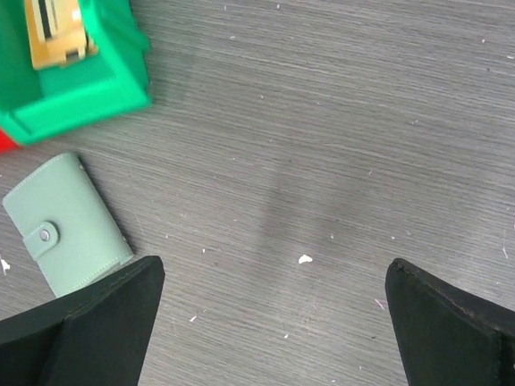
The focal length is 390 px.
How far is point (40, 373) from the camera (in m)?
0.075
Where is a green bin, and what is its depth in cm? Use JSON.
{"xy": [39, 103], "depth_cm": 28.5}
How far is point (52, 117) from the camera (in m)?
0.296
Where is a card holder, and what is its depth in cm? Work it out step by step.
Location: (73, 241)
Edge pixels: (25, 247), (103, 202)
Apparent size = √((103 - 25)² + (247 - 202)²) = 90 px
Actual size ≈ 7.5 cm
Depth = focal length · actual size / apparent size = 390 · 7.5 / 90 = 32.5 cm
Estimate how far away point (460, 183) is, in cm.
27.6
